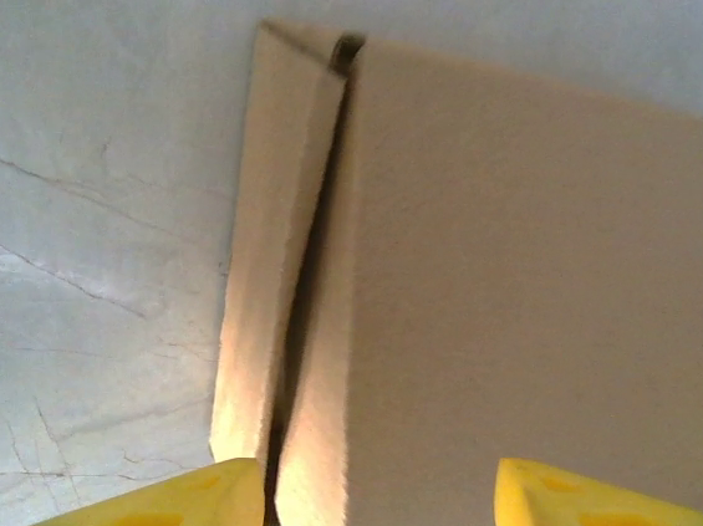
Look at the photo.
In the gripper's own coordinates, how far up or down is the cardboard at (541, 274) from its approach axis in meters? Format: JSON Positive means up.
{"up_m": 0.024}
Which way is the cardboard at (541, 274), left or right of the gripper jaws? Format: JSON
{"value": "right"}
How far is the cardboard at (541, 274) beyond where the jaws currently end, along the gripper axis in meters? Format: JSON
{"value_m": 0.045}
